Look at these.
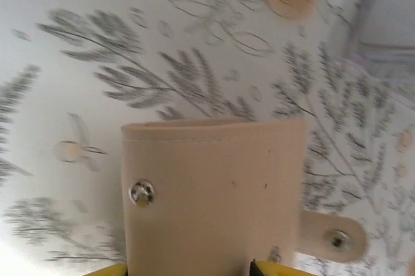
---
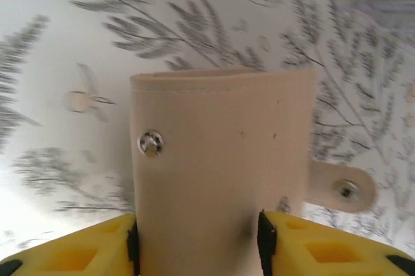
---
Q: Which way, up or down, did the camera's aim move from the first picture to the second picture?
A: Down.
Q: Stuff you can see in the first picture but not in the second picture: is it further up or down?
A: Up.
